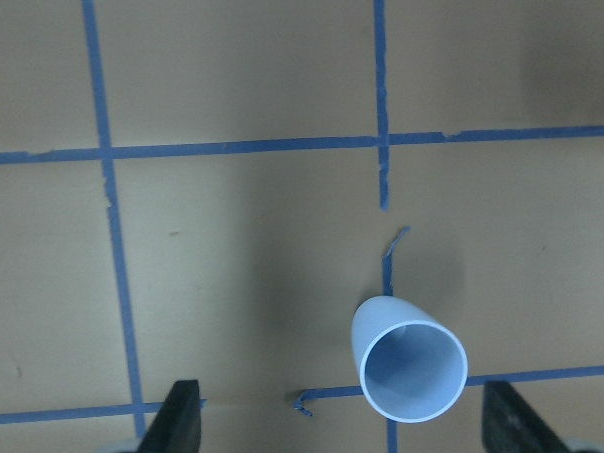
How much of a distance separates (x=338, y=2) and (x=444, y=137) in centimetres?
16.0

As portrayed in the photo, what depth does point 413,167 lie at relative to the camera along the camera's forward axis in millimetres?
447

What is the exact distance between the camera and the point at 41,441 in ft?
1.559

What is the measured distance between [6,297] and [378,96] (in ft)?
1.342

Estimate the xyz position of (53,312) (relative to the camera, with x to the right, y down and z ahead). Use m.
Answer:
(-0.244, 0.085, 0.455)

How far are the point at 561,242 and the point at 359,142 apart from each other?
0.750 feet

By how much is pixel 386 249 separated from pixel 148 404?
11.37 inches

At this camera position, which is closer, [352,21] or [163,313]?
[352,21]

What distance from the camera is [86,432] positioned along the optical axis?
1.561 ft

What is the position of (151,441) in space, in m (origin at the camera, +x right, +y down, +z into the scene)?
(-0.036, 0.052, 0.112)

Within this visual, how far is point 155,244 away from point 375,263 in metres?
0.216

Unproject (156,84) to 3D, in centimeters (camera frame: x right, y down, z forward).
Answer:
(-13.4, -13.1, 42.7)

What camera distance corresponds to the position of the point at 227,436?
48.2cm

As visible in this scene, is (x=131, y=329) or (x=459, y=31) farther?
(x=131, y=329)

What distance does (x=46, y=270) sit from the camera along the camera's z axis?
449 millimetres

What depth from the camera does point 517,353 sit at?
480mm

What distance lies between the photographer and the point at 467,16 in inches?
16.84

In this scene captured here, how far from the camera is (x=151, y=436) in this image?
4.48 inches

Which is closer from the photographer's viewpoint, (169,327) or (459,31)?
(459,31)

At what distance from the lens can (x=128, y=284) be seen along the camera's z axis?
0.454 meters

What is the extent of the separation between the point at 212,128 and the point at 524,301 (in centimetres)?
35.6
